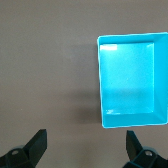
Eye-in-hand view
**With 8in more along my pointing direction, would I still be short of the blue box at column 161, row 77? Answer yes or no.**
yes

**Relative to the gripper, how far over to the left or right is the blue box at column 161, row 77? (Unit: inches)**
right 10.4in

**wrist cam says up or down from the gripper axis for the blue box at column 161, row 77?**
up

